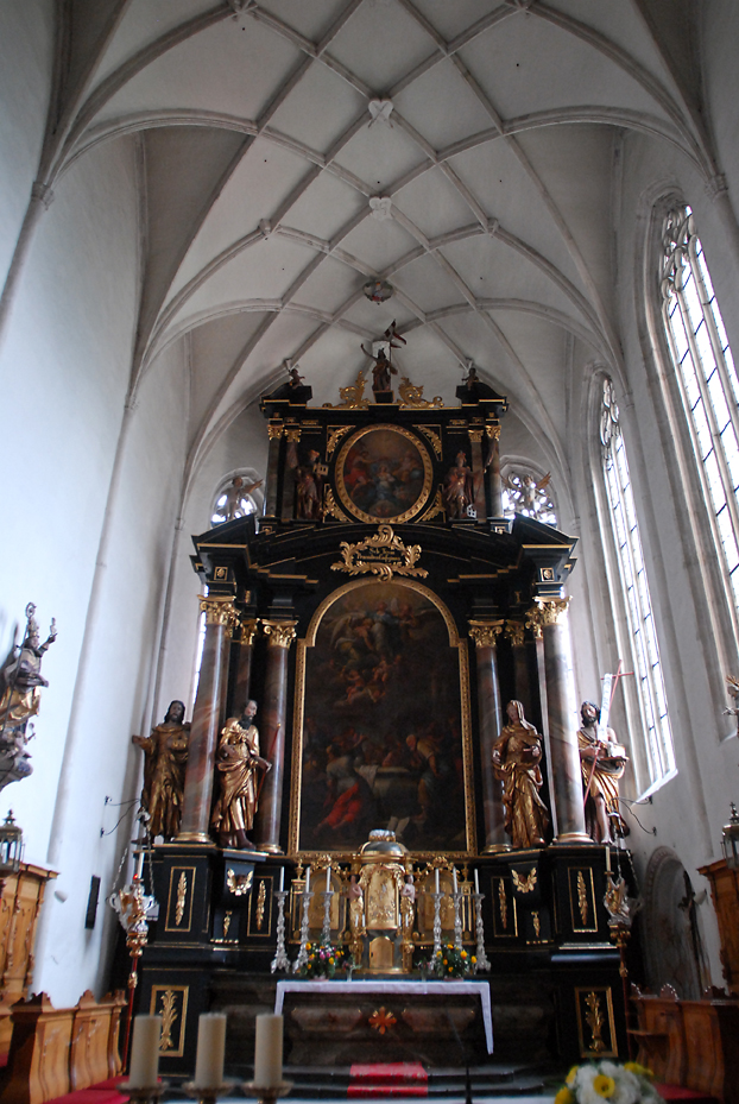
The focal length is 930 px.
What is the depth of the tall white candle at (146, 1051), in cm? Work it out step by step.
Endpoints: (149, 1015), (141, 1087)
Actual span: about 25.1 cm
Apparent span = sqrt((149 - 141)^2 + (1087 - 1015)^2) = 72 px
Depth = focal length * actual span / apparent span = 930 * 25.1 / 72 = 324.2 cm
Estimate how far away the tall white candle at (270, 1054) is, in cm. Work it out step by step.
Endpoints: (268, 1014), (267, 1087)
Actual span: about 24.9 cm
Apparent span = sqrt((268 - 267)^2 + (1087 - 1014)^2) = 73 px
Depth = focal length * actual span / apparent span = 930 * 24.9 / 73 = 317.2 cm
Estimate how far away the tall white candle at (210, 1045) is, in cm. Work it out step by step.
Endpoints: (213, 1012), (208, 1087)
Actual span: about 25.1 cm
Apparent span = sqrt((213 - 208)^2 + (1087 - 1012)^2) = 75 px
Depth = focal length * actual span / apparent span = 930 * 25.1 / 75 = 311.2 cm
